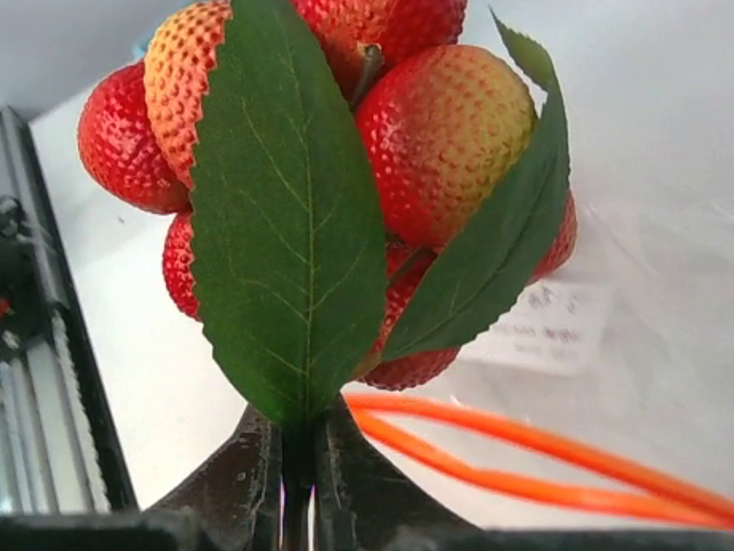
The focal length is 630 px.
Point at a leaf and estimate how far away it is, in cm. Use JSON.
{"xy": [288, 214], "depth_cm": 10.7}
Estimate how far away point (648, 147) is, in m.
0.48
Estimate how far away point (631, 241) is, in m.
0.45
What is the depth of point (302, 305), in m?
0.11
